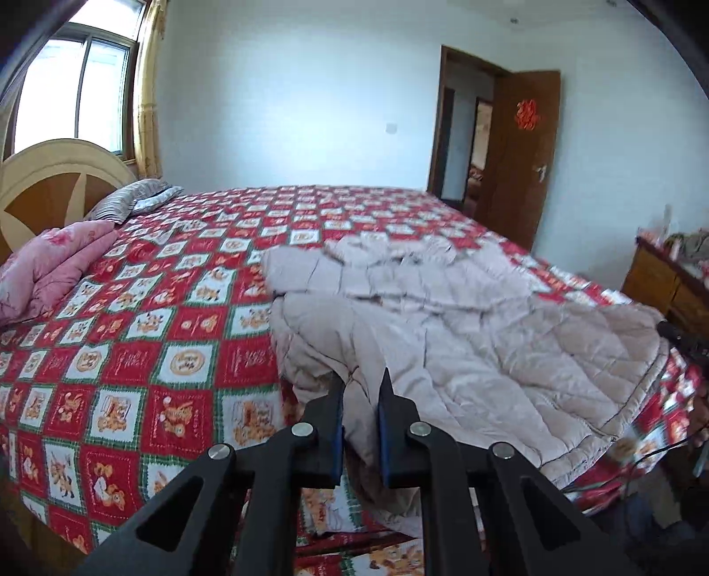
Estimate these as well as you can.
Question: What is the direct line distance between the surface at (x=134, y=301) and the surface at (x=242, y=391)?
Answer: 0.350 metres.

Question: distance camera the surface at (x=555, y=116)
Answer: 1.445 metres.

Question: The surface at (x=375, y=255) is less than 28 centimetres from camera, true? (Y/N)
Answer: N.

